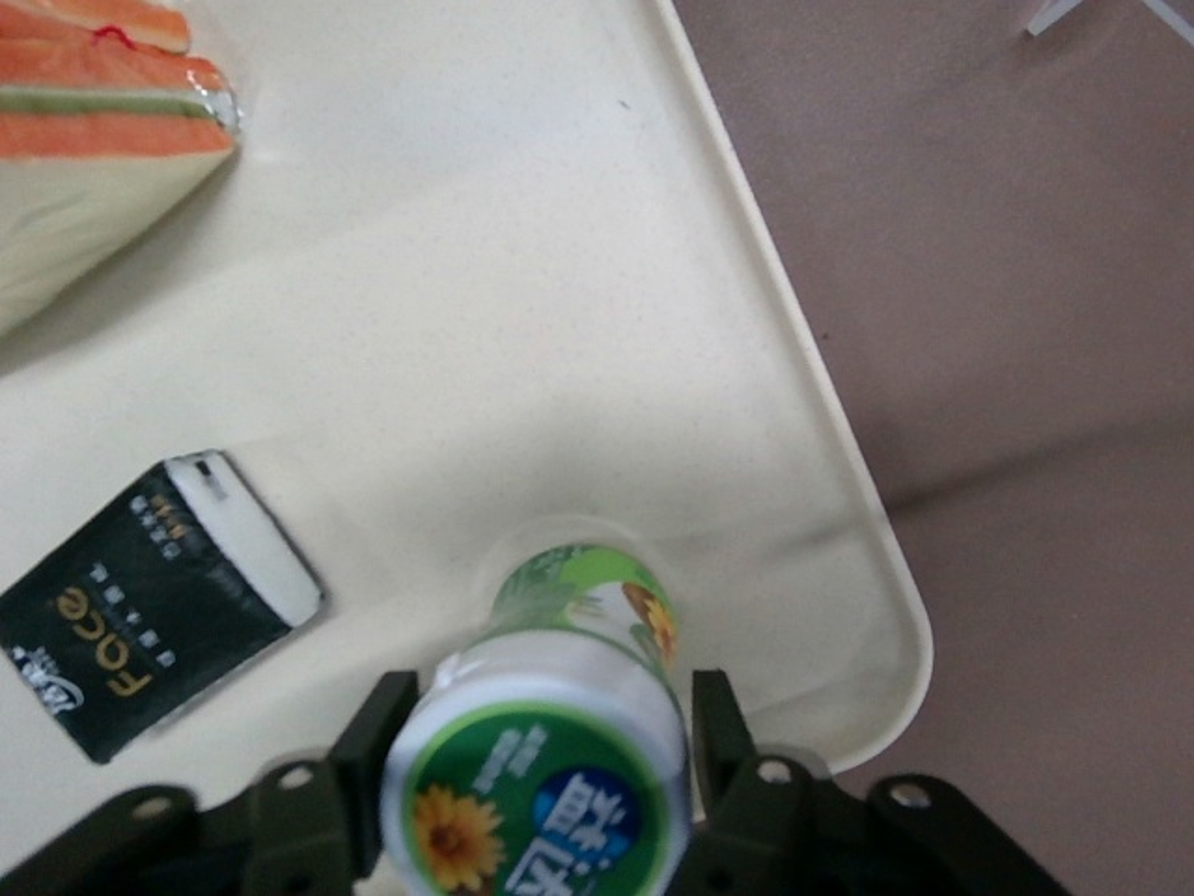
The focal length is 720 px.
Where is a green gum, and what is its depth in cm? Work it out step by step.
Pixel: (560, 721)
Edges: (409, 719), (681, 719)
Apparent span = 681 - 409 = 272 px
Real span ≈ 4.7 cm
Depth = focal length * real span / apparent span = 720 * 4.7 / 272 = 12.4 cm
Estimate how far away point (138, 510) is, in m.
0.180
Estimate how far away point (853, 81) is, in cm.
17.8
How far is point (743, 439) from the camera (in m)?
0.192
